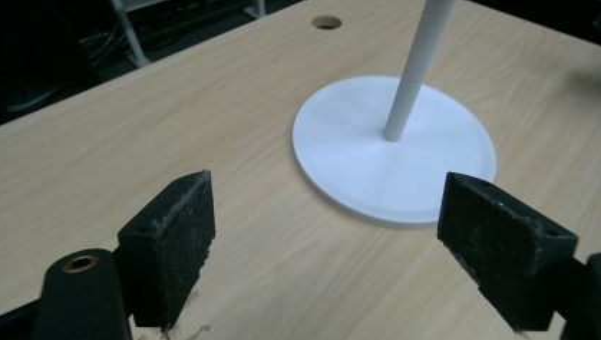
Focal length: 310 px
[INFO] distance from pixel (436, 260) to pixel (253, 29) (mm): 421
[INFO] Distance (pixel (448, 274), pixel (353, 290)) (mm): 78
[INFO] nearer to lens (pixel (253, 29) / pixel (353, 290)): pixel (353, 290)
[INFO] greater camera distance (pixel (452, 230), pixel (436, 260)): pixel (436, 260)
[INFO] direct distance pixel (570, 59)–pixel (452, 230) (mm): 518
